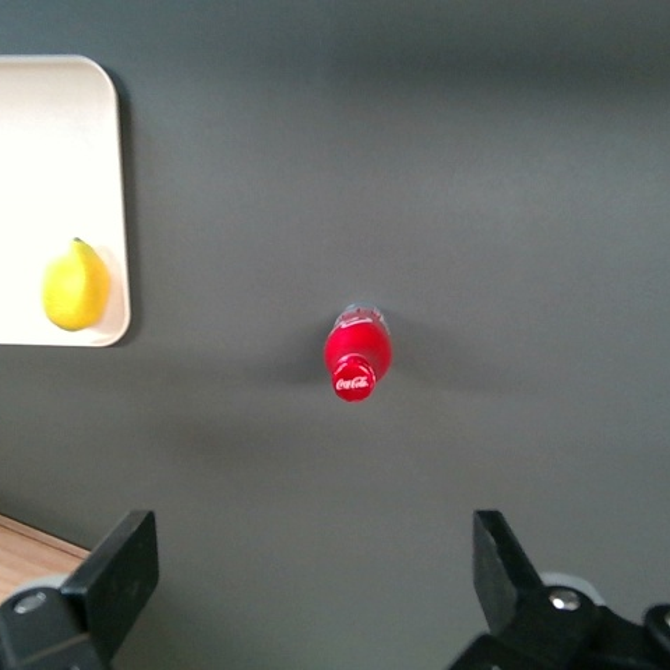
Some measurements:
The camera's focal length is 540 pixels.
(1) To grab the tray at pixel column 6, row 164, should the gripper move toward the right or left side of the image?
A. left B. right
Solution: A.
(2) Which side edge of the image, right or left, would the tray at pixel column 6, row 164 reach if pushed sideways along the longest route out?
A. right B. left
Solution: A.
